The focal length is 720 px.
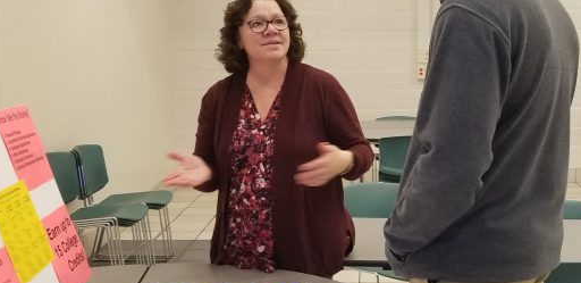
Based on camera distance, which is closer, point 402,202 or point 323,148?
point 402,202

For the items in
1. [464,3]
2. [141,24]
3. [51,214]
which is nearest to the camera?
[464,3]

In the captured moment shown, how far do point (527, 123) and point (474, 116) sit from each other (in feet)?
0.47

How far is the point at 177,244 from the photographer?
5851 millimetres

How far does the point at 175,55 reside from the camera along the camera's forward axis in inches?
327

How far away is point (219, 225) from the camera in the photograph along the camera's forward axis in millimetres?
2278

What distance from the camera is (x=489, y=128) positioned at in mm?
1330

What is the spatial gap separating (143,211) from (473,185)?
364cm

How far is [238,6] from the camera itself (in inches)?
91.3

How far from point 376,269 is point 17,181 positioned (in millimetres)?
1475

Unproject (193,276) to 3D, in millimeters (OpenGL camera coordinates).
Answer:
(-275, -392, -2146)

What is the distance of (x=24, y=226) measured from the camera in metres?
1.68

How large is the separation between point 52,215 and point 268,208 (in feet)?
2.03

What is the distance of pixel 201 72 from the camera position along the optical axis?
830cm

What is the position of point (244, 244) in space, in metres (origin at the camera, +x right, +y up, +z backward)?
(-0.13, -0.31, -2.22)

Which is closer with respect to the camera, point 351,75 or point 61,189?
point 61,189

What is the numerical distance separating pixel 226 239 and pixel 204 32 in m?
6.20

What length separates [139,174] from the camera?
7021mm

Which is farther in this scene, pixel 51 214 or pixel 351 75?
pixel 351 75

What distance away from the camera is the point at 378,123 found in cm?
706

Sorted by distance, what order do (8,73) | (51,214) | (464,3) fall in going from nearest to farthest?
(464,3) → (51,214) → (8,73)

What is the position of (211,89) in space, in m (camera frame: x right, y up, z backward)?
(-0.25, 0.17, -2.40)
